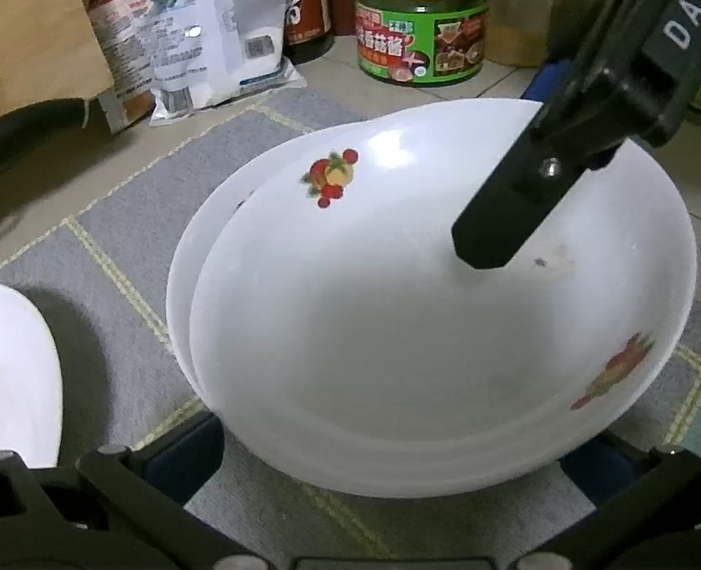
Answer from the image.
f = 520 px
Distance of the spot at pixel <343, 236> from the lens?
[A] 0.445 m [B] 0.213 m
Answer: [B] 0.213 m
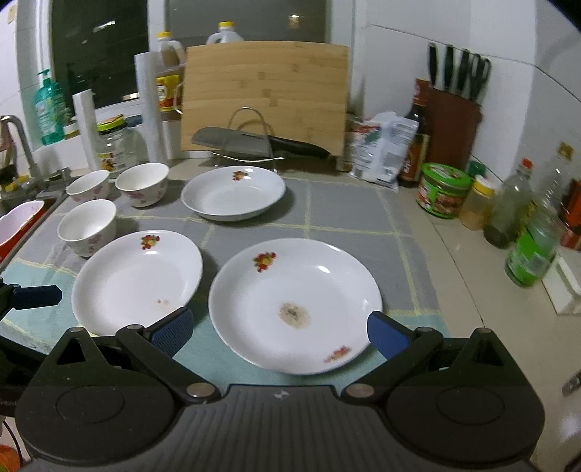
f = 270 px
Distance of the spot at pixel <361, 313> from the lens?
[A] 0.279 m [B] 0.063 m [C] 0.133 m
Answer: [A] 0.279 m
